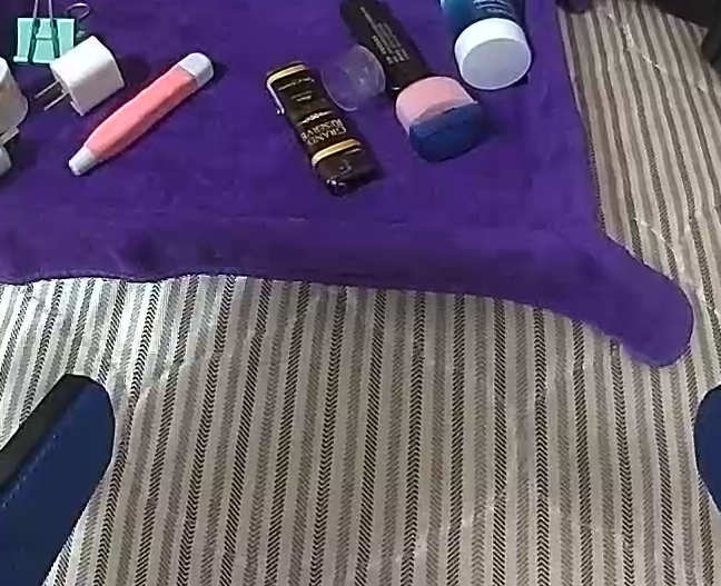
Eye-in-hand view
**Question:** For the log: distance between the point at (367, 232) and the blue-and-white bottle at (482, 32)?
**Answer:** Close to 121 millimeters.

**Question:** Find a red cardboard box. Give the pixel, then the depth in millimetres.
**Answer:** No red cardboard box in view, so I can't say.

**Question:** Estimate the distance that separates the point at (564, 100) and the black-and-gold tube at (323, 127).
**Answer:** The distance is about 109 millimeters.

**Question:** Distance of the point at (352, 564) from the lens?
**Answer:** It's 230 millimeters away.

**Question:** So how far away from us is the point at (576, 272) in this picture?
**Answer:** Estimated at 249 millimeters.

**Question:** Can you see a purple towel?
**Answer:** Yep.

